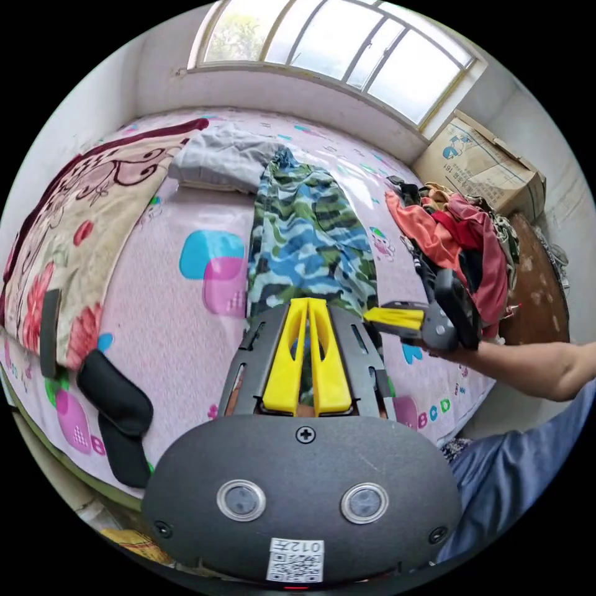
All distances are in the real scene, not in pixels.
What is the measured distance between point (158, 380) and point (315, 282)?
1.142 feet

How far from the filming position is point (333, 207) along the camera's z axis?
1.431 feet

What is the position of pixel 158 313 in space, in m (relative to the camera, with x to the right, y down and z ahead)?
(-0.264, 0.020, 0.264)

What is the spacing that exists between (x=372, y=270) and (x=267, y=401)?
0.407 metres

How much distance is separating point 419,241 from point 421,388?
0.550 meters

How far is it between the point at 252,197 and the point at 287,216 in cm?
14.8

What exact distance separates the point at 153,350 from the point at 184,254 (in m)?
0.204

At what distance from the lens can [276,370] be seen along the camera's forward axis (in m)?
0.075

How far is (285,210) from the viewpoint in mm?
413

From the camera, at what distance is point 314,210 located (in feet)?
1.416

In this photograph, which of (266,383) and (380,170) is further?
(380,170)

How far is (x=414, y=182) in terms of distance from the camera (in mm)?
1181

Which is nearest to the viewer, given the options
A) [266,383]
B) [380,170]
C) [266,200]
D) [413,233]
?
[266,383]

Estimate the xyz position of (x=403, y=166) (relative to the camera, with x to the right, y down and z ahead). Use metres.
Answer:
(1.168, -1.523, 1.378)

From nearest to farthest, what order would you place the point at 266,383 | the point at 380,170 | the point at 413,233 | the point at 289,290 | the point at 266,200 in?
1. the point at 266,383
2. the point at 289,290
3. the point at 266,200
4. the point at 413,233
5. the point at 380,170

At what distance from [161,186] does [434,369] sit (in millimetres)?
1012

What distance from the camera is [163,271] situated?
0.960 feet

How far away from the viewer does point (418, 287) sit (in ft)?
1.705

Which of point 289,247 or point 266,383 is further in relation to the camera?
point 289,247

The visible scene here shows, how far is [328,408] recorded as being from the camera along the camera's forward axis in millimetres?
61

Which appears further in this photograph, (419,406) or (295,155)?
(295,155)

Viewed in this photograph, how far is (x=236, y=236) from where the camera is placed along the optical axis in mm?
376

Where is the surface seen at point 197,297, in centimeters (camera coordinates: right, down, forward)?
(-19.2, -1.0, 29.7)
